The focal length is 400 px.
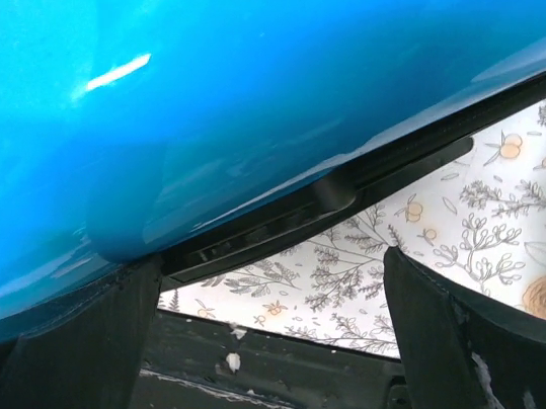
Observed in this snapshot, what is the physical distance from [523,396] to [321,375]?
27.2 cm

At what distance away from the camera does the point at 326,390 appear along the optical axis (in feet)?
1.041

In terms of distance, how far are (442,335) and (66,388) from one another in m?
0.085

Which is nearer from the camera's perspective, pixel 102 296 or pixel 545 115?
pixel 102 296

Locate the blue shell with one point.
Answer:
(204,82)

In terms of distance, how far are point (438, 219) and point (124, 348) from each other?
0.215 metres

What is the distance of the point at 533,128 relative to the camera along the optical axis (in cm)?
23.3

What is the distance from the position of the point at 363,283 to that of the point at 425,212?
6.8cm

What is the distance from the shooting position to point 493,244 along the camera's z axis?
25.5 cm

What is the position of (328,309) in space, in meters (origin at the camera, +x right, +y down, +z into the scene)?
(0.042, 0.079, 0.299)

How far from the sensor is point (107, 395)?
10.1 centimetres

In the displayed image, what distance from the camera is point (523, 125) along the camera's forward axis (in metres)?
0.234

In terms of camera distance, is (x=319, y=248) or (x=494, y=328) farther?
(x=319, y=248)

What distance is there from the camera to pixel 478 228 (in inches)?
10.04

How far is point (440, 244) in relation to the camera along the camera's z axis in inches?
10.41

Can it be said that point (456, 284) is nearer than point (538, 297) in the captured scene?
Yes

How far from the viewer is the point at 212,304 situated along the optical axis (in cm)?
32.7

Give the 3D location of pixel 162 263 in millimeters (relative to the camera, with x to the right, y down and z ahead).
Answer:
(-40, 22, 145)
